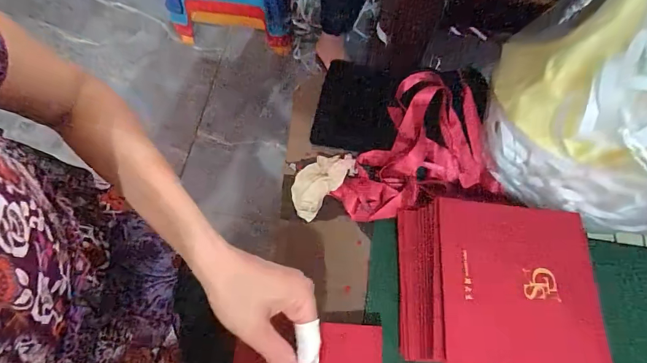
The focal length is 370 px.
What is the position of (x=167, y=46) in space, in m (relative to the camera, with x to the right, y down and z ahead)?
(-0.490, -0.423, 1.149)

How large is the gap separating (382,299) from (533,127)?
21.8cm

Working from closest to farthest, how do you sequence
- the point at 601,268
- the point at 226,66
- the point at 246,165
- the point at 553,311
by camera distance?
the point at 553,311 < the point at 601,268 < the point at 246,165 < the point at 226,66

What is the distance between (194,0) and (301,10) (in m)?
0.337

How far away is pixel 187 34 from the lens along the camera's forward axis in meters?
1.058

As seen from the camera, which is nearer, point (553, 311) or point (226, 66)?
point (553, 311)

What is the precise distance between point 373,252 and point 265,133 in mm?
690

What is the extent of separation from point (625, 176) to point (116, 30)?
4.523 feet

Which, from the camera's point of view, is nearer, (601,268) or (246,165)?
(601,268)

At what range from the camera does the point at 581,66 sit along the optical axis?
304 millimetres

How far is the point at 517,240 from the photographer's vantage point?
33.5 cm

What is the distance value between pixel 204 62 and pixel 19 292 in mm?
1007

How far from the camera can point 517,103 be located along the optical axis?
13.50 inches

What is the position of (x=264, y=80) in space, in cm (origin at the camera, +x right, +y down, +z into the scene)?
(-17.9, -30.7, 110.5)

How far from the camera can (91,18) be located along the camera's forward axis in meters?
1.211

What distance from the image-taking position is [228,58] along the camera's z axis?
1.097m

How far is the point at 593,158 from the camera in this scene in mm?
323

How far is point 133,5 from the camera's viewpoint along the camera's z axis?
3.745 ft

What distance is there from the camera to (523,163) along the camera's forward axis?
0.353m

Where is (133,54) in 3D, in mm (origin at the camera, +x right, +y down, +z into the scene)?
(-602, -402, 1159)

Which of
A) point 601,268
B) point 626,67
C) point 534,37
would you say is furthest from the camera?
point 601,268

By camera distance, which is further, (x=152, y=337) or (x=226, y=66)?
(x=226, y=66)

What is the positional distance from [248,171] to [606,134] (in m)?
0.833
